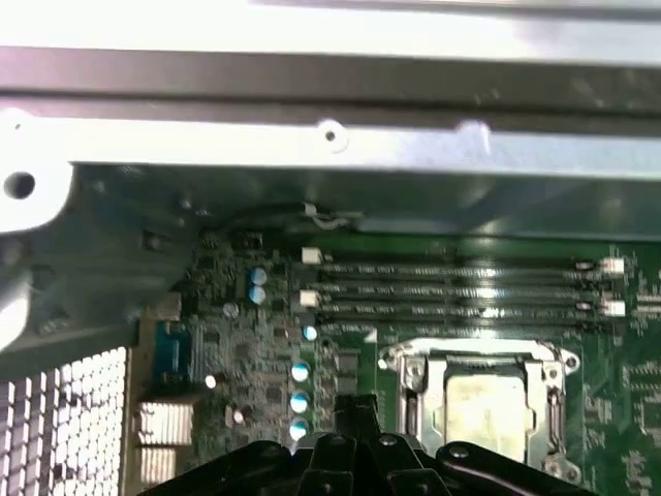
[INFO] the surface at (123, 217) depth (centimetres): 11.0
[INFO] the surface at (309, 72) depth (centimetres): 6.6
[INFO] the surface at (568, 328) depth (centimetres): 21.2
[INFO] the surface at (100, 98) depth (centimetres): 6.6
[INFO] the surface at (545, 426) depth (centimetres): 20.4
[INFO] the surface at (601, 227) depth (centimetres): 19.1
